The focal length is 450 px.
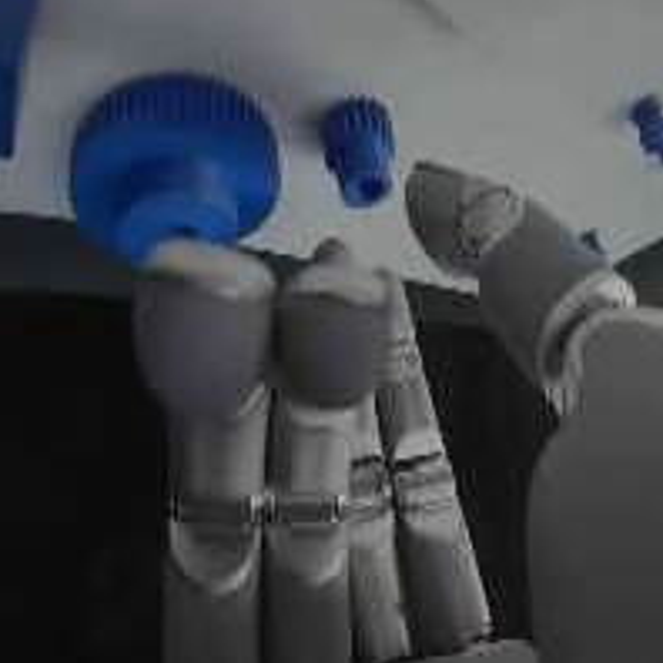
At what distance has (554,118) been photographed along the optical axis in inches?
5.58

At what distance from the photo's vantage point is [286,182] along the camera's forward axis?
0.154 m

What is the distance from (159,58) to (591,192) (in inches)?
7.31

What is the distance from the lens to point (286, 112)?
0.417 ft

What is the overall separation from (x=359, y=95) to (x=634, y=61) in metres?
0.089

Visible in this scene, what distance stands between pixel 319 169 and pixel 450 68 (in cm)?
5.1

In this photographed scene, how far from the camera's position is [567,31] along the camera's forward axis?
0.107m

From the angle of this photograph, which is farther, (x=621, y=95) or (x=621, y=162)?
(x=621, y=162)

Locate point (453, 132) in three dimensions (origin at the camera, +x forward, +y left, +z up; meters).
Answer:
(0.144, -0.038, 0.055)

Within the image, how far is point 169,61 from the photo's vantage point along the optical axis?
0.105m

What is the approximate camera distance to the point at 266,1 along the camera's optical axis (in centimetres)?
9.6

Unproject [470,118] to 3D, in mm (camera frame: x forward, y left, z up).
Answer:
(139, -42, 57)

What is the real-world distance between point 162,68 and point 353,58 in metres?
0.048

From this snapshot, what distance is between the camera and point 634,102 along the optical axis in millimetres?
132

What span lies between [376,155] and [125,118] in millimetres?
65

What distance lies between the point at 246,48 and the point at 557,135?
0.370 ft

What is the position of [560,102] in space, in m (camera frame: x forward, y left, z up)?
(0.134, -0.073, 0.065)

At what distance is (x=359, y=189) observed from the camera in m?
0.130

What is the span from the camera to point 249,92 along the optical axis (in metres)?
0.119
